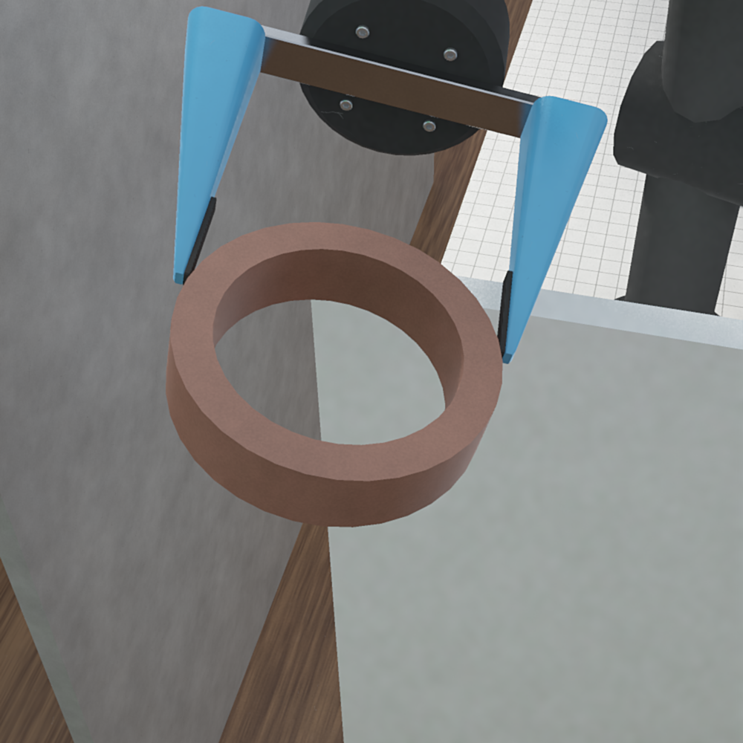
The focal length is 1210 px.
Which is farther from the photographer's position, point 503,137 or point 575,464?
point 503,137

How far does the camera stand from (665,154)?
662 millimetres

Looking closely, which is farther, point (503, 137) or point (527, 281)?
point (503, 137)

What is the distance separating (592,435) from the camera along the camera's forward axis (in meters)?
0.607

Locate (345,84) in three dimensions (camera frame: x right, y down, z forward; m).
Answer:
(-0.010, -0.110, 0.464)

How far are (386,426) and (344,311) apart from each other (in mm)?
81

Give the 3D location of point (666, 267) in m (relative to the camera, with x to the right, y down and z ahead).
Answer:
(0.177, -0.062, 0.720)

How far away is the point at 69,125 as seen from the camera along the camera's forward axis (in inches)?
31.36

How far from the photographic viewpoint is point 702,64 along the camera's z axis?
0.616 m

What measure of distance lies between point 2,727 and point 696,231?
1.088 meters

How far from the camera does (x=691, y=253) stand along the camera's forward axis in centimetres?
70.9

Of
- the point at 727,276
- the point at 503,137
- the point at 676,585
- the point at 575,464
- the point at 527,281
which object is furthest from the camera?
the point at 503,137

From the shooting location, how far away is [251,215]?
1.199 metres

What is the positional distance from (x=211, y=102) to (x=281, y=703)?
1.138 m

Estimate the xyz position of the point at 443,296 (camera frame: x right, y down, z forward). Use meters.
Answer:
(0.023, -0.023, 0.379)

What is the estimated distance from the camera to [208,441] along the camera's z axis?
0.339m

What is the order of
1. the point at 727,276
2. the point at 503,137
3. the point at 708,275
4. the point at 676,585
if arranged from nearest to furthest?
the point at 676,585
the point at 708,275
the point at 727,276
the point at 503,137

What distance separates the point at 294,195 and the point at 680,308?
0.673 meters

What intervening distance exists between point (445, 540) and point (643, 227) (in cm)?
22.1

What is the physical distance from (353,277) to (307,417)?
117.5 centimetres

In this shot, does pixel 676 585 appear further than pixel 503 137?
No

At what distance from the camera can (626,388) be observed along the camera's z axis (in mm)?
578

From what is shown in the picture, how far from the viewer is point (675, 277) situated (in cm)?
72.3
